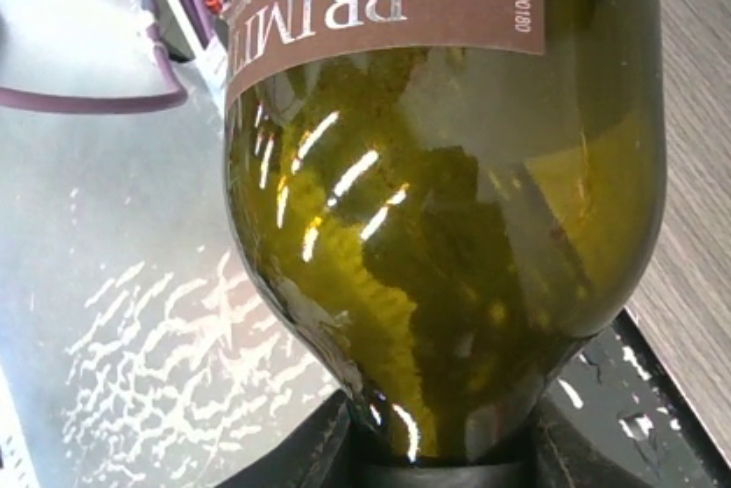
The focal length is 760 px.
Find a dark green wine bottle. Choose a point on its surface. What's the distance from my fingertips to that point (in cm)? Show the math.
Where the fingertips would meet: pixel (440, 408), depth ≈ 14.9 cm
Dark green wine bottle: pixel (446, 171), depth ≈ 10.0 cm
Ahead = object depth − fingertip depth = 10.0 − 14.9 = -4.9 cm
Right of the fingertips ≈ 0.2 cm
Down from the fingertips ≈ -3.7 cm
Distance = √(ahead² + right² + down²) = √((-4.9)² + 0.2² + (-3.7)²) = 6.1 cm
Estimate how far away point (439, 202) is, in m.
0.100
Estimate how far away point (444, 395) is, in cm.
11.1
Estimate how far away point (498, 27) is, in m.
0.100
